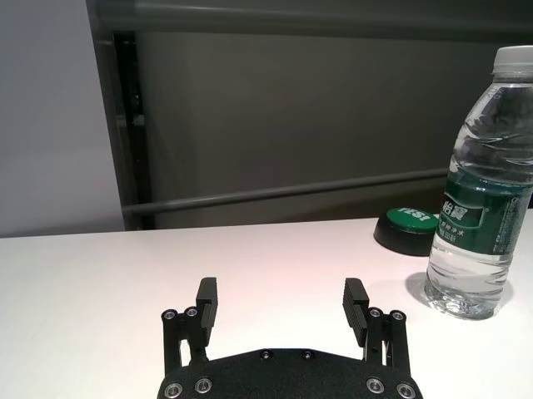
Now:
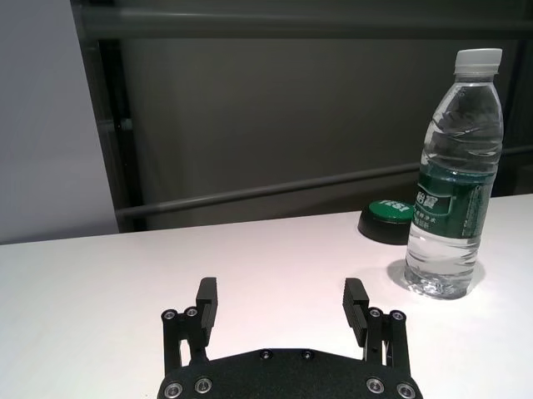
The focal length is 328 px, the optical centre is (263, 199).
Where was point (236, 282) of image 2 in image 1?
[244, 289]
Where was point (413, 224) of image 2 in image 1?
[437, 235]
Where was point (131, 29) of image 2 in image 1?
[146, 22]
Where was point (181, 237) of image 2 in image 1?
[189, 238]
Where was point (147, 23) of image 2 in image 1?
[163, 16]
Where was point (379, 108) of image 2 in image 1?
[397, 111]
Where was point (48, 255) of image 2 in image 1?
[52, 251]
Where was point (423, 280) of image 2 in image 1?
[445, 297]
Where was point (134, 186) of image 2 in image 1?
[144, 183]
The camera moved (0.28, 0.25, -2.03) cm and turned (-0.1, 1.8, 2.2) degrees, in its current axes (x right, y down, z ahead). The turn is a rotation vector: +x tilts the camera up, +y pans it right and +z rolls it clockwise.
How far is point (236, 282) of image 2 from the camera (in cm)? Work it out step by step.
Same point in image 1: (244, 289)
Lens distortion: small
Corrected for the turn = (244, 289) rotated by (0.1, -1.8, -2.2) degrees = (237, 289)
Disparity in y = 289 - 282 = 7 px, too small to triangulate
Estimated depth ≈ 35.5 cm
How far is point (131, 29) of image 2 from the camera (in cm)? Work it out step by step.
Same point in image 1: (146, 22)
Lens distortion: small
Corrected for the turn = (146, 22) rotated by (0.1, -1.8, -2.2) degrees = (127, 24)
Disparity in y = 24 - 29 = -5 px, too small to triangulate
Estimated depth ≈ 54.9 cm
